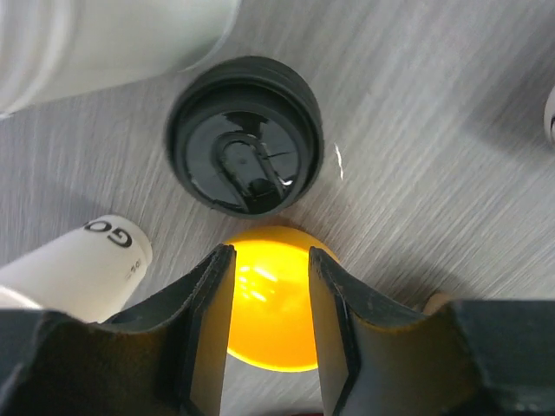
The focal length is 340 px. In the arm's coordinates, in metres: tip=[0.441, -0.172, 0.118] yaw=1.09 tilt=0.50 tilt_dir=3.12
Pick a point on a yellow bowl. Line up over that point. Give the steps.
Yellow bowl: at (272, 331)
Spot straight below the gripper: (292, 204)
Error right in the image ≈ -0.016 m
Error up in the image ≈ -0.118 m
Image right, in the arm's axes = (cos(yaw), sin(yaw)) = (cos(1.09), sin(1.09)) = (0.462, 0.887)
Image up, in the arm's axes = (-sin(yaw), cos(yaw)) = (-0.887, 0.462)
Move = error right × image right + error up × image up = -0.016 × (0.462, 0.887) + (-0.118) × (-0.887, 0.462) = (0.097, -0.069) m
Target = tip + move = (0.441, -0.172) + (0.097, -0.069) = (0.538, -0.241) m
Length of the move = √(0.097² + (-0.069)²) = 0.119 m
Lined up before the move (within 0.02 m)? 0.119 ≥ 0.02, so no
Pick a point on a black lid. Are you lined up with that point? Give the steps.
Black lid: at (245, 151)
Spot straight below the gripper: (292, 204)
Error right in the image ≈ -0.025 m
Error up in the image ≈ 0.031 m
Image right, in the arm's axes = (cos(yaw), sin(yaw)) = (cos(1.09), sin(1.09)) = (0.462, 0.887)
Image up, in the arm's axes = (-sin(yaw), cos(yaw)) = (-0.887, 0.462)
Move = error right × image right + error up × image up = -0.025 × (0.462, 0.887) + 0.031 × (-0.887, 0.462) = (-0.039, -0.008) m
Target = tip + move = (0.441, -0.172) + (-0.039, -0.008) = (0.402, -0.180) m
Length of the move = √((-0.039)² + (-0.008)²) = 0.040 m
Lined up (within 0.02 m)? 0.040 ≥ 0.02, so no
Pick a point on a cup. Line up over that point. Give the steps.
Cup: at (85, 273)
Spot straight below the gripper: (292, 204)
Error right in the image ≈ -0.134 m
Error up in the image ≈ -0.053 m
Image right, in the arm's axes = (cos(yaw), sin(yaw)) = (cos(1.09), sin(1.09)) = (0.462, 0.887)
Image up, in the arm's axes = (-sin(yaw), cos(yaw)) = (-0.887, 0.462)
Move = error right × image right + error up × image up = -0.134 × (0.462, 0.887) + (-0.053) × (-0.887, 0.462) = (-0.015, -0.143) m
Target = tip + move = (0.441, -0.172) + (-0.015, -0.143) = (0.426, -0.315) m
Length of the move = √((-0.015)² + (-0.143)²) = 0.144 m
Lined up before the move (within 0.02 m)? 0.144 ≥ 0.02, so no
